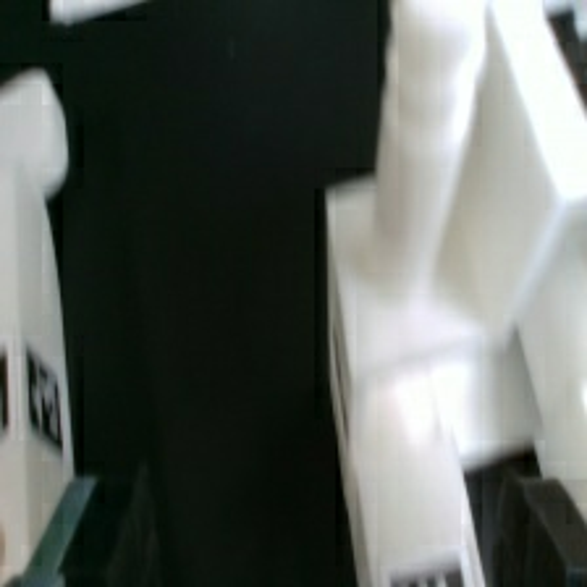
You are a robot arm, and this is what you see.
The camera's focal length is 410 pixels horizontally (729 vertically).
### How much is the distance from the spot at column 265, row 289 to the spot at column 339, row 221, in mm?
The estimated distance from the spot at column 339, row 221 to the spot at column 265, row 289 is 72 mm.

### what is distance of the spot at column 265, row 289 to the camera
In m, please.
The spot at column 265, row 289 lies at roughly 0.178 m from the camera.

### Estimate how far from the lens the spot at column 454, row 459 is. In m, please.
Along the camera's viewing axis, the spot at column 454, row 459 is 0.121 m out.

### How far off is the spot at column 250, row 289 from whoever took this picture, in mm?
The depth of the spot at column 250, row 289 is 179 mm.

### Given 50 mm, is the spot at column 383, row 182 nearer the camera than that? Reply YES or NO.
NO.

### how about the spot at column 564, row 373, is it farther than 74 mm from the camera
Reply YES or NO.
YES.

